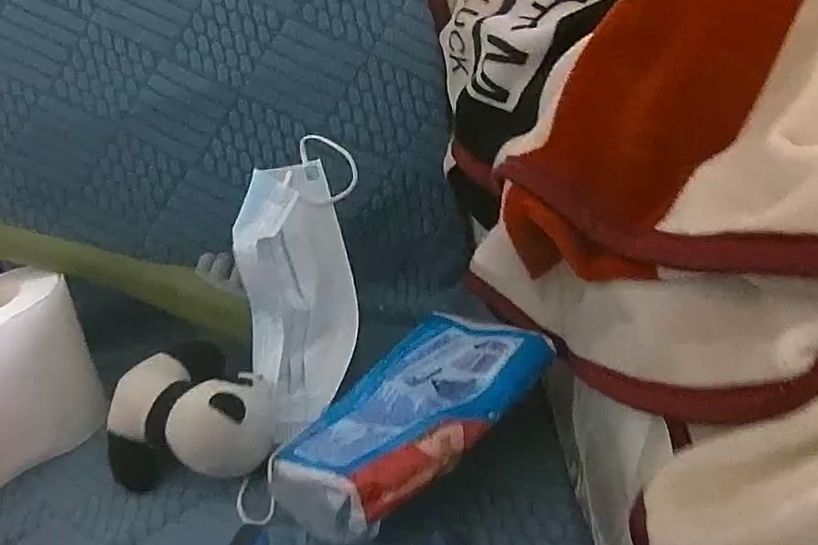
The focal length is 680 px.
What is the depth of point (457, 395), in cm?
34.2
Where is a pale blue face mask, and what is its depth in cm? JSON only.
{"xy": [289, 249], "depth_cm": 40.1}
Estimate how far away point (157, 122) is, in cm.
45.0
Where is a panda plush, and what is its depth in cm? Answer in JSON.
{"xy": [177, 405], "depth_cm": 36.2}
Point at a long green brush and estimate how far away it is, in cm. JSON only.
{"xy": [177, 290], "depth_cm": 43.2}
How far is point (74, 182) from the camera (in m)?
0.463
